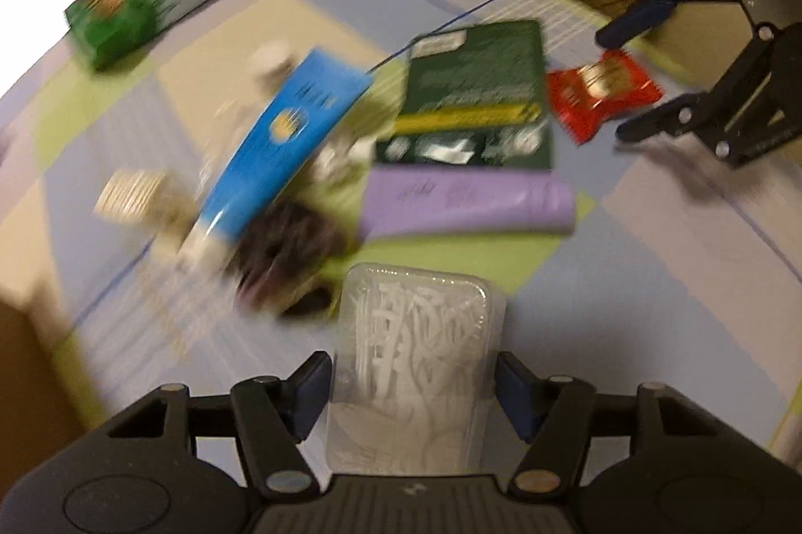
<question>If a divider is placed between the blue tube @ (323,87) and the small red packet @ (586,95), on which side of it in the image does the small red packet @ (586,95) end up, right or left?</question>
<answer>right</answer>
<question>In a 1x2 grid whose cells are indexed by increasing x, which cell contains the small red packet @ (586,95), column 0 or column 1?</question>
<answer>column 1</answer>
